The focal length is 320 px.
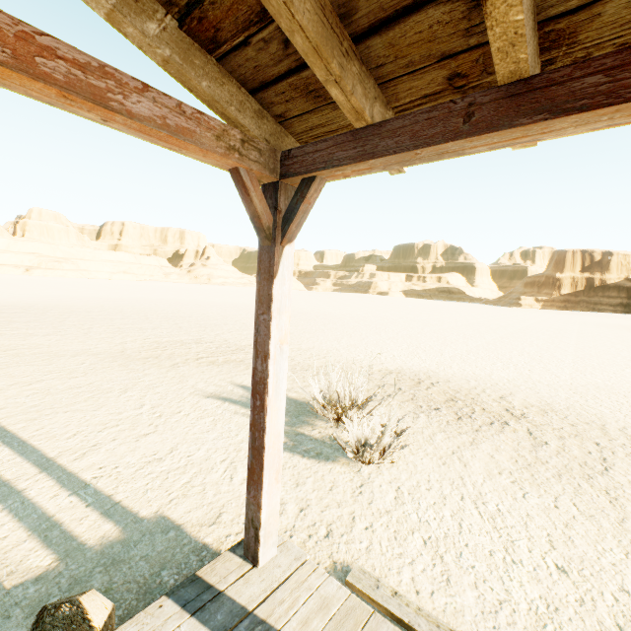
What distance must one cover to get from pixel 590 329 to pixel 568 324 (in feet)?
16.3

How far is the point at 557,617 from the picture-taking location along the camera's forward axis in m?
2.43

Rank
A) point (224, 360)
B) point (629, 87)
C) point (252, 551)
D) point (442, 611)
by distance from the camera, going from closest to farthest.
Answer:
point (629, 87) → point (252, 551) → point (442, 611) → point (224, 360)

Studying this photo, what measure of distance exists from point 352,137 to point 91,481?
4.45 meters

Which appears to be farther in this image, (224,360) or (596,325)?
(596,325)

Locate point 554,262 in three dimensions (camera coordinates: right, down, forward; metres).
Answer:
(57.88, -12.77, 76.38)

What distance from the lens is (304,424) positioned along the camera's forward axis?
5.50 m

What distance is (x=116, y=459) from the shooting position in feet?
13.4

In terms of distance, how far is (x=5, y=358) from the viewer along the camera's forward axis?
8.18m

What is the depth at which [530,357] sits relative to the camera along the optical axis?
44.0 ft

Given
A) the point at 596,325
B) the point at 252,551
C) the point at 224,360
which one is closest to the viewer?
the point at 252,551

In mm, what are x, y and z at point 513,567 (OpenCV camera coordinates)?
(1794, 2286, 2863)

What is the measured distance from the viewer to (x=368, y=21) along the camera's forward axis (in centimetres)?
126

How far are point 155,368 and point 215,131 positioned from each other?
25.9ft

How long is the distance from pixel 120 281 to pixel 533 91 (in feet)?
276

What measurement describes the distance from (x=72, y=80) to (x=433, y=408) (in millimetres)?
7061

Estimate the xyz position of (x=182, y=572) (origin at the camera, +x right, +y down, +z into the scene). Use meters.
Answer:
(-1.09, 2.11, 2.60)

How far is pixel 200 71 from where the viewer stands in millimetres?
1576

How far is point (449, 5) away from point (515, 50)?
31cm

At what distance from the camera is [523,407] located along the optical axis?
7109mm

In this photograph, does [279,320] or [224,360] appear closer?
[279,320]

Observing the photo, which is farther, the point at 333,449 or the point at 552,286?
the point at 552,286

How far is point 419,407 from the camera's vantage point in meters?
6.68
